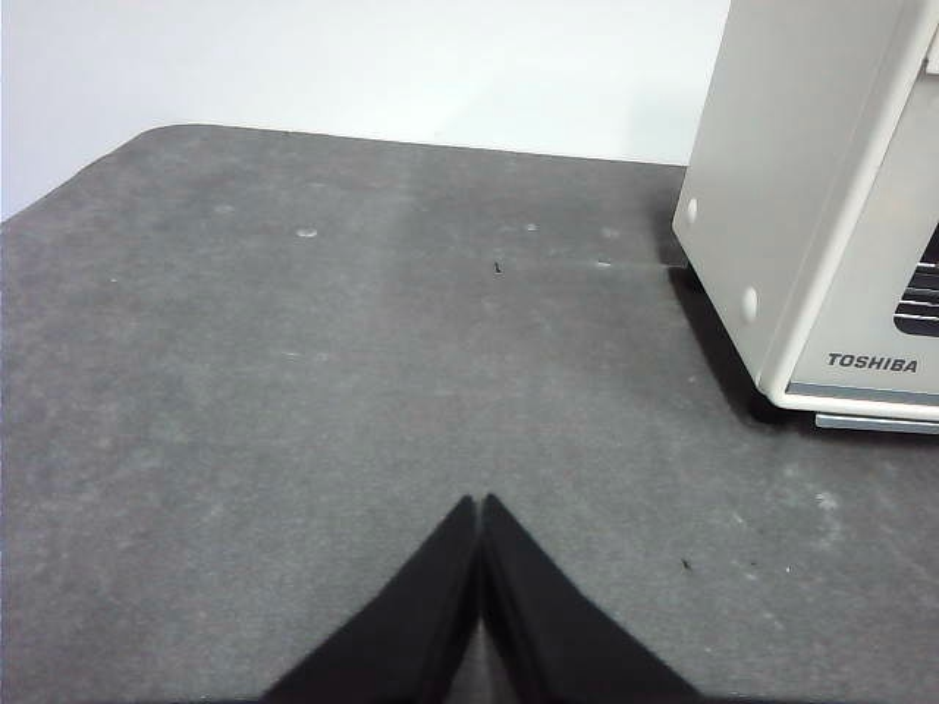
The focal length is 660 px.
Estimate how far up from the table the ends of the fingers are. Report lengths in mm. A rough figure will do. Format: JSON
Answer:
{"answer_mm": 118}
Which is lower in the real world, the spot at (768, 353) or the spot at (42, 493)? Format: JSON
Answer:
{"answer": "spot at (42, 493)"}
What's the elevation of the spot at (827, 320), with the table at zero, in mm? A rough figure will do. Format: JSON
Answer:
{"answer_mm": 74}
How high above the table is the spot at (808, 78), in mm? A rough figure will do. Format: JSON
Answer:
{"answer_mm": 161}
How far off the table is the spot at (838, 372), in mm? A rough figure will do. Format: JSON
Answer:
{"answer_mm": 47}
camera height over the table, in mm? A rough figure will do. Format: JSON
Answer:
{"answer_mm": 211}
